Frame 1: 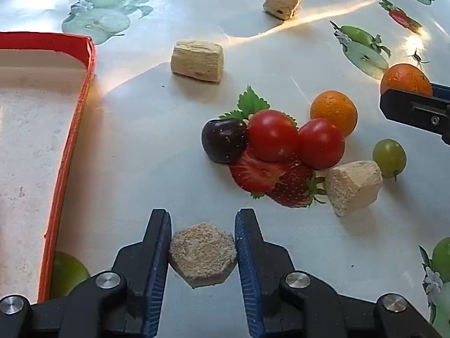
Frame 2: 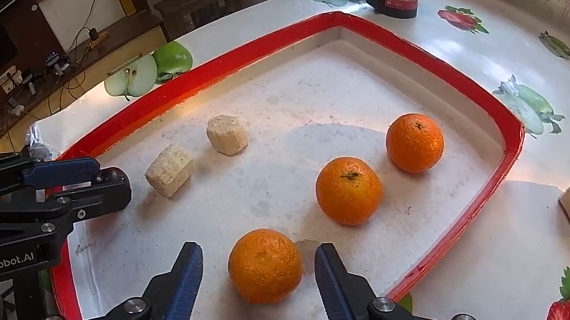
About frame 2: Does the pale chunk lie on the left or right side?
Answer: Left.
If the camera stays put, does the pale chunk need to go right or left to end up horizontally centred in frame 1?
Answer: Left.
